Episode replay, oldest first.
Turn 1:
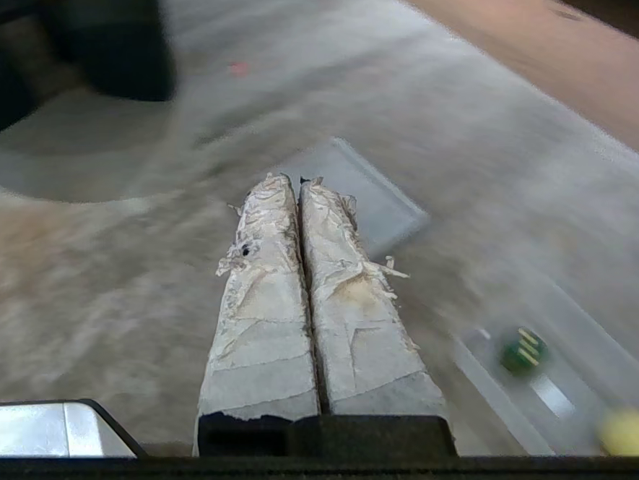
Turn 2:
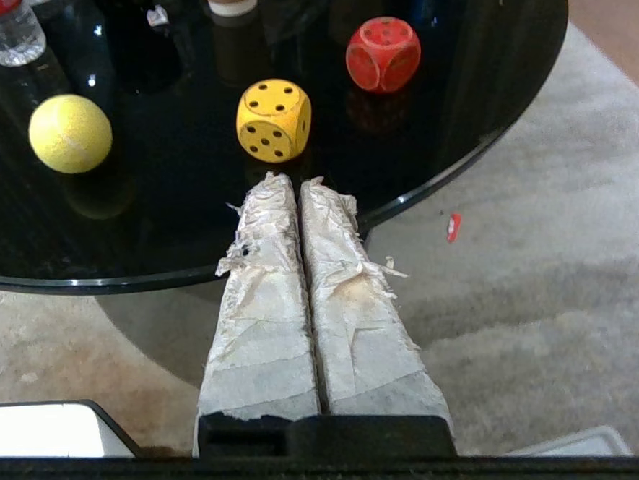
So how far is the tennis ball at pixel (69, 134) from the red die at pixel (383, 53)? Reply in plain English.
Just about 26.4 cm.
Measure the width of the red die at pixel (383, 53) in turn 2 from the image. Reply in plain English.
My estimate is 6.5 cm.
